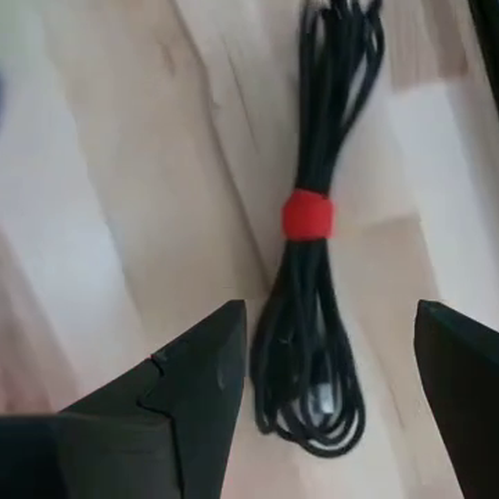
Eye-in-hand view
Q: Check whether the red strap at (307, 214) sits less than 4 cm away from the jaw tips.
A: no
